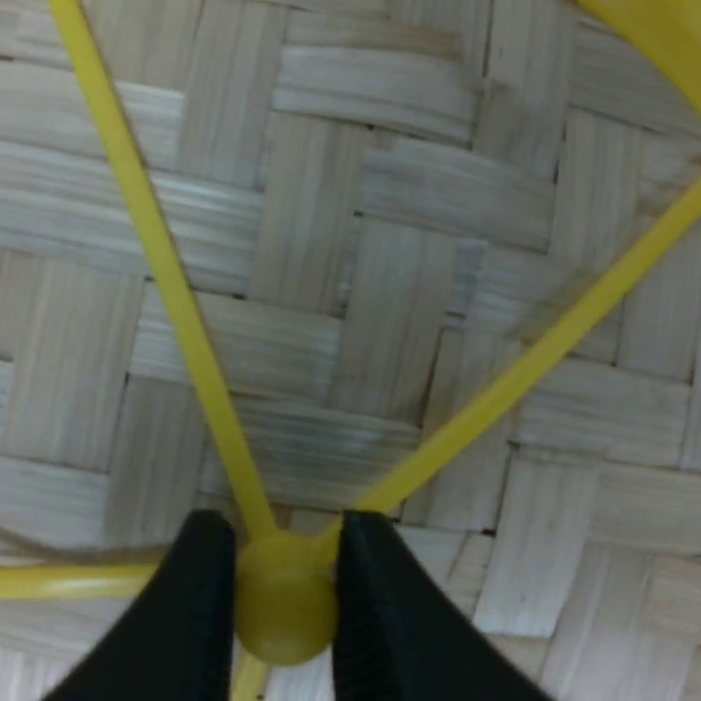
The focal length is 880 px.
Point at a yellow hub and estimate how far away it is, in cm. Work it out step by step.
Position in the image: (286, 597)
Endpoints: (285, 532), (285, 665)
Apparent span = 665 - 532 = 133 px
Actual span ≈ 1.7 cm
Depth = focal length · actual span / apparent span = 880 · 1.7 / 133 = 11.2 cm
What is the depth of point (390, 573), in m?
0.10
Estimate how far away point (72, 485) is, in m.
0.13
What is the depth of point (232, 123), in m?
0.13
